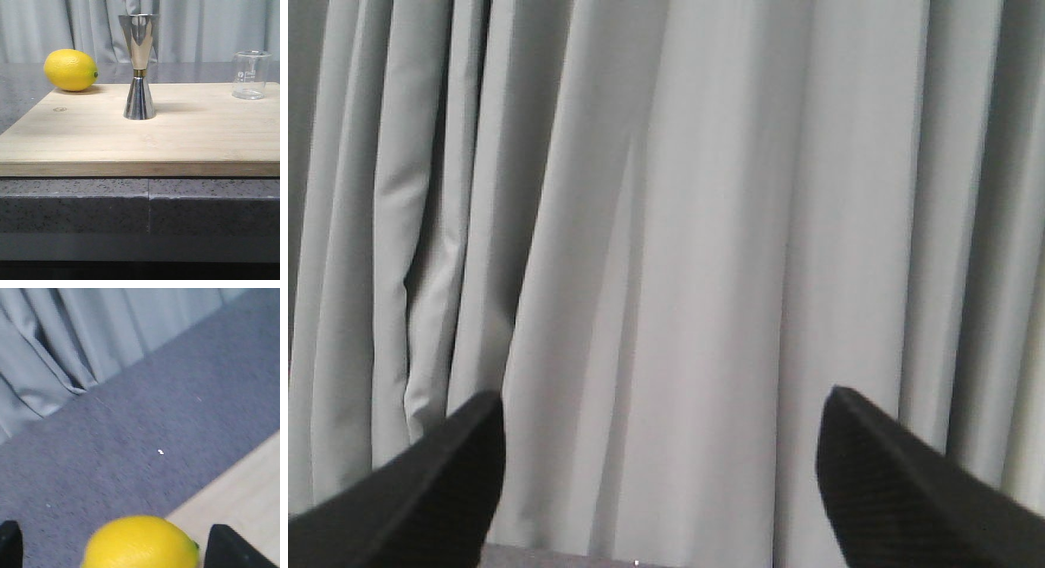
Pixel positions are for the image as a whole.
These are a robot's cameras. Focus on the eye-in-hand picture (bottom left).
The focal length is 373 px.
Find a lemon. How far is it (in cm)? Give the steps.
Position in the image: (140, 563)
Opposite edges: (82, 564), (197, 564)
Apparent size = 197 - 82 = 115 px
Real size ≈ 8.4 cm
Distance = focal length * real size / apparent size = 373 * 8.4 / 115 = 27.2 cm
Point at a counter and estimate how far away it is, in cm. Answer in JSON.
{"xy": [101, 457], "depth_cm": 49.1}
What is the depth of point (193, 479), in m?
0.41
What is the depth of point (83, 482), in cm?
46.5
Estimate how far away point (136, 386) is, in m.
0.60
